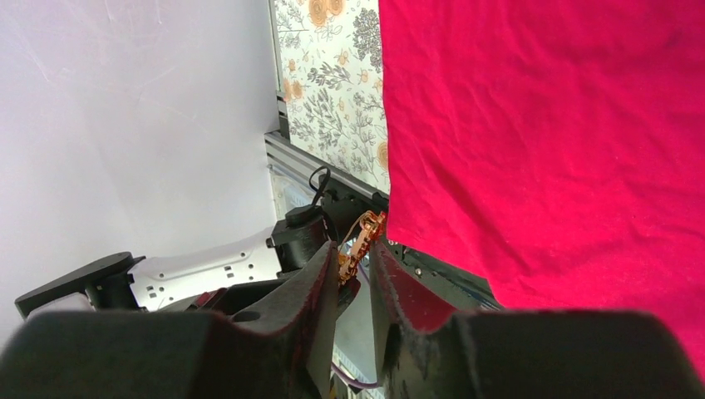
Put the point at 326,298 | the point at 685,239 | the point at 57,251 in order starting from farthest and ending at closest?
the point at 57,251, the point at 685,239, the point at 326,298

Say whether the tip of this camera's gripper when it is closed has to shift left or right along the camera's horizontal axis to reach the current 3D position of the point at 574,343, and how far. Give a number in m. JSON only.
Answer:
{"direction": "right", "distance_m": 0.020}

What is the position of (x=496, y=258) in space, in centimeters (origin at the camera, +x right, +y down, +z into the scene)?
(14.6, 5.7, 37.2)

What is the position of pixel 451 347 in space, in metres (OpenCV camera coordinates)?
(0.010, 0.015, 0.038)

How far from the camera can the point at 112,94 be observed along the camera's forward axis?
1.823 ft

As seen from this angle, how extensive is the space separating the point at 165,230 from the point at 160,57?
32.0cm

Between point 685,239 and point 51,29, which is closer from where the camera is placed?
point 685,239

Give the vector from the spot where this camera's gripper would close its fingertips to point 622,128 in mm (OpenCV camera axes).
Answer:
(191, -72, 105)

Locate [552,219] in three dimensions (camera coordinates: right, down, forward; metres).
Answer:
(0.175, 0.014, 0.318)

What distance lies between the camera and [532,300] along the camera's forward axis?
1.169ft

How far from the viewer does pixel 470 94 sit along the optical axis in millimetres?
340

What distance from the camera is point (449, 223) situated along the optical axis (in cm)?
41.5

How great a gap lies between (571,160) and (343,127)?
0.312 meters

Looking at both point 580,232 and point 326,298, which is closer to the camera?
point 326,298

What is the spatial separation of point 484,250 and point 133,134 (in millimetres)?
577

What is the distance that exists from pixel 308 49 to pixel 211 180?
344 millimetres

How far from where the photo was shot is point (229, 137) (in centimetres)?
70.6

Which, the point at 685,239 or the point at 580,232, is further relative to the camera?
the point at 580,232

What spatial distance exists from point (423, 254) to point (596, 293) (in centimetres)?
20.6

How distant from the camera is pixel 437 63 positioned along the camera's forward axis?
14.02 inches

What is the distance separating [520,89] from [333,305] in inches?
10.48

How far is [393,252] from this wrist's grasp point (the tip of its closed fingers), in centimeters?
37.3

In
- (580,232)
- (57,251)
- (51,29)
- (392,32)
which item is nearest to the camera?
(580,232)

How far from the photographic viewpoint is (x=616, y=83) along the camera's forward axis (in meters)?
0.248

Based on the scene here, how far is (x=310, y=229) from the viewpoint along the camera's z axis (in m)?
0.460

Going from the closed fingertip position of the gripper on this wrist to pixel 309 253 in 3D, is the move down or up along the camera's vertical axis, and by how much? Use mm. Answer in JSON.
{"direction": "down", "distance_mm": 46}

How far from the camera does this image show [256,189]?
2.613 feet
